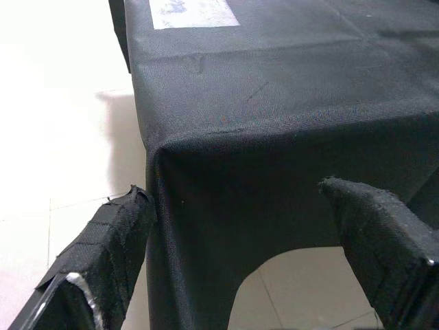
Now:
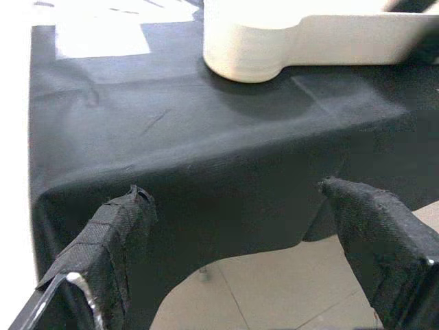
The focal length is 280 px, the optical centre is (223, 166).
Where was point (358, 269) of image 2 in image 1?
on the gripper
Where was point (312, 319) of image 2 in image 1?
[348, 323]
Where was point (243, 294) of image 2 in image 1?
[278, 290]
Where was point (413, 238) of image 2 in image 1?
on the gripper
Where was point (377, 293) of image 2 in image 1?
on the gripper
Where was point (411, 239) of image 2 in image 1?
on the gripper
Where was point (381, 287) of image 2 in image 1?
on the gripper
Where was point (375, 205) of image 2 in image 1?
on the gripper
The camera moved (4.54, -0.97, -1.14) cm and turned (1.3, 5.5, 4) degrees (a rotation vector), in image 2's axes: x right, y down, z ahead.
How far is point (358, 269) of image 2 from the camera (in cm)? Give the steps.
Same point in image 1: it moves with the camera, so can't triangulate
Depth by eye ≈ 8.4 cm
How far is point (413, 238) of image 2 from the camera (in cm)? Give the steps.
Same point in image 1: it moves with the camera, so can't triangulate
Depth by eye ≈ 6.3 cm
